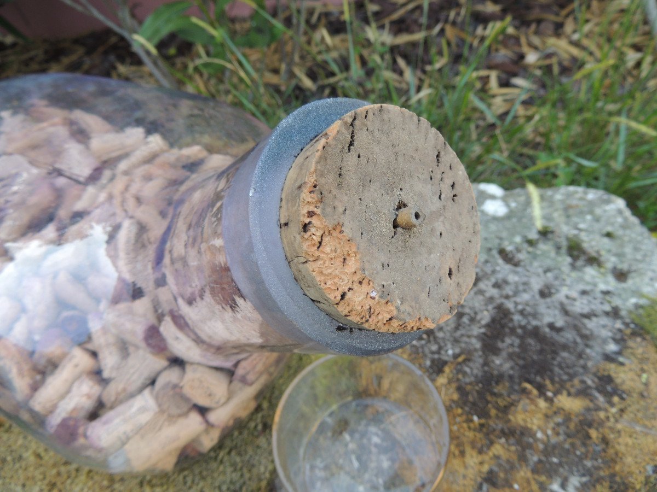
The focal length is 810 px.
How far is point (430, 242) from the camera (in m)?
0.33
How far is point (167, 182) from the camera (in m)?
0.40
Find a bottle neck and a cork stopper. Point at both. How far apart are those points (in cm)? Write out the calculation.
Bottle neck: at (209, 278), depth ~ 35.1 cm
Cork stopper: at (380, 222), depth ~ 31.1 cm
Gap across the image ~ 7.5 cm
Depth gap = 35.1 - 31.1 = 4.0 cm
Straight-line distance = sqrt(gap across the image**2 + depth gap**2) = sqrt(7.5**2 + 4.0**2) = 8.5 cm
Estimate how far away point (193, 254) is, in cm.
35.7
